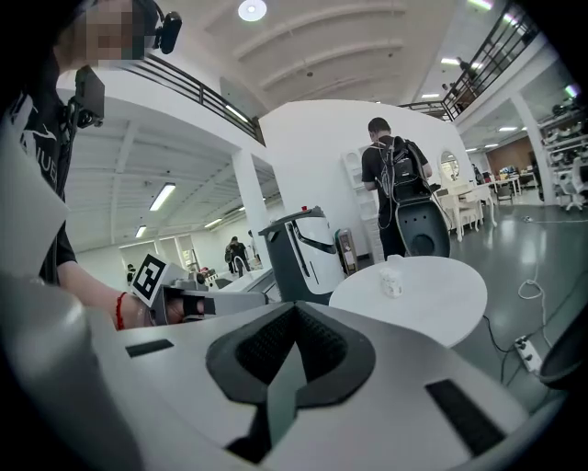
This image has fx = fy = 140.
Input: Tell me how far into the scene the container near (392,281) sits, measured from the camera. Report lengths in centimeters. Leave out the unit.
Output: 34.4
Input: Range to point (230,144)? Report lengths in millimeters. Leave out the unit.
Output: 1762
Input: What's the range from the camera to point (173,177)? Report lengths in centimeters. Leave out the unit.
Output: 208.1
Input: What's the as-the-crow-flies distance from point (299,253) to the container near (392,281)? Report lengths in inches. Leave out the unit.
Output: 40.9
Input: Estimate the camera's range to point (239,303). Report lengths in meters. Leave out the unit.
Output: 0.150
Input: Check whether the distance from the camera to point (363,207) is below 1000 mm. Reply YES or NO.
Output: NO
